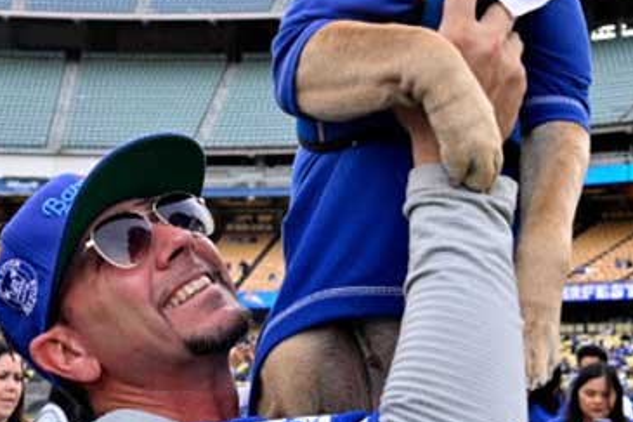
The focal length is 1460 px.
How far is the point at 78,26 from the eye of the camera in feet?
141

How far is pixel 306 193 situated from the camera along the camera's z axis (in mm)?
2156

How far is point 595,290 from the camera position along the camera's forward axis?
105 feet

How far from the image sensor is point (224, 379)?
204 cm

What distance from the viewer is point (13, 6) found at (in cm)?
4144

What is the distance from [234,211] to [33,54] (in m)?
8.31

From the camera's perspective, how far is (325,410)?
6.66 feet

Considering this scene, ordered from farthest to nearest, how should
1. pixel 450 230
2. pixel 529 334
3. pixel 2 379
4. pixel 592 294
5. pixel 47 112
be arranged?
pixel 47 112, pixel 592 294, pixel 2 379, pixel 529 334, pixel 450 230

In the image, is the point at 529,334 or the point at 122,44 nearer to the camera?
the point at 529,334

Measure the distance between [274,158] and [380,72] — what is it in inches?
1482

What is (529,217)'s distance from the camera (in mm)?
2110

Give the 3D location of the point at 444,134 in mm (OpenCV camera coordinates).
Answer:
(150, -89, 1698)

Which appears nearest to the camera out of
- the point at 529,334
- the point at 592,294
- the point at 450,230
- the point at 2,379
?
the point at 450,230

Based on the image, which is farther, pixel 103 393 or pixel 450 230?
pixel 103 393

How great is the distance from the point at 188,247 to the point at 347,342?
10.3 inches

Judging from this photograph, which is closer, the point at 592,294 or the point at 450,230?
the point at 450,230

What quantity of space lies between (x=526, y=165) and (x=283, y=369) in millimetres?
477

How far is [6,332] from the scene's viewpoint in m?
2.11

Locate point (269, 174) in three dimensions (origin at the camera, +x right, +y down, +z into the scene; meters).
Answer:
(-1.22, -0.96, 38.32)

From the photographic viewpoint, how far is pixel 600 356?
840 cm

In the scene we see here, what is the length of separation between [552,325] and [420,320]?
1.75 ft

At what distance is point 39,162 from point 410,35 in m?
38.3

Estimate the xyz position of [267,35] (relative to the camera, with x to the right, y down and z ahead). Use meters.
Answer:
(-1.44, -5.18, 42.94)
